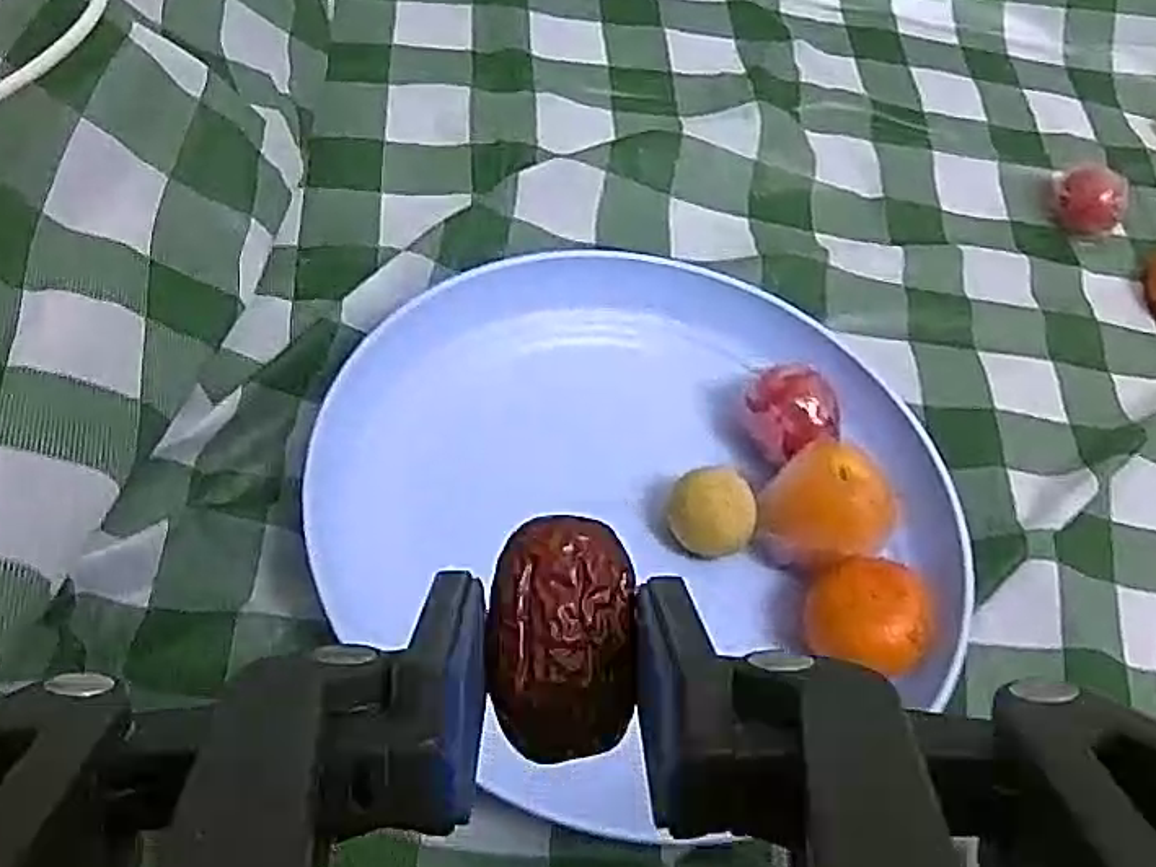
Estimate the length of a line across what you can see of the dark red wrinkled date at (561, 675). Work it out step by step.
Real size ~ 3.0 cm
Endpoints: (561, 515), (561, 763)
Size in the image = 763 - 515 = 248 px
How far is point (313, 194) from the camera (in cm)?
44.2
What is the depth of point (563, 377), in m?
0.394
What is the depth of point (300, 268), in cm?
41.1
